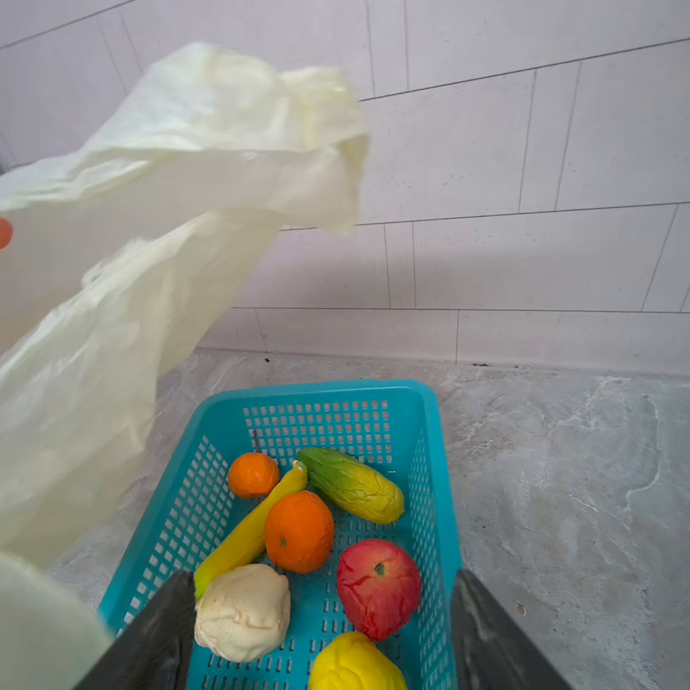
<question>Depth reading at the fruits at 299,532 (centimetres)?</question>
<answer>35.4</answer>
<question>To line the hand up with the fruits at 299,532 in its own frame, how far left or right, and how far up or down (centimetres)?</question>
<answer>1.9 left and 19.9 down</answer>
